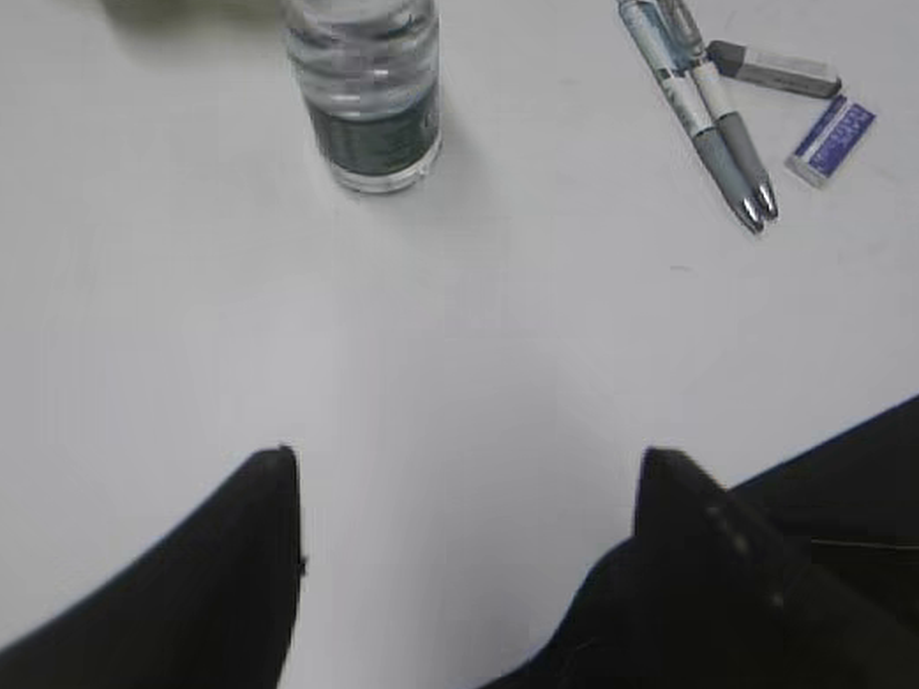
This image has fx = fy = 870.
Question: What's the approach distance from the fingertips to the blue-and-white eraser (mm)?
Answer: About 314 millimetres along the axis.

Question: Break down the path from the hand to the bottle into its three gripper-frame parts. Use mm.
Answer: Looks like 32 millimetres left, 55 millimetres up and 197 millimetres forward.

Question: How far do I need to slide sideways to line up with the blue-and-white eraser (mm)?
Answer: Roughly 183 millimetres right for the blue-and-white eraser.

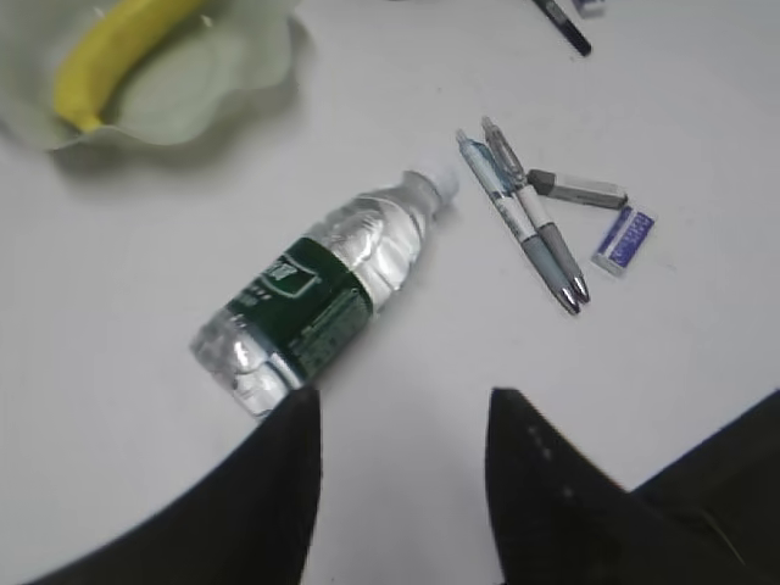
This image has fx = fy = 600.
Question: What's the approach distance from the fingertips to the bottle (mm)?
Answer: About 158 millimetres along the axis.

Question: Break down the path from the hand to the curved yellow banana into its three gripper-frame parts. Use mm.
Answer: Looks like 170 millimetres left, 83 millimetres up and 325 millimetres forward.

Question: How far do I need to slide sideways to line up with the blue-and-white eraser @ <631, 226> (mm)?
Answer: Roughly 152 millimetres right for the blue-and-white eraser @ <631, 226>.

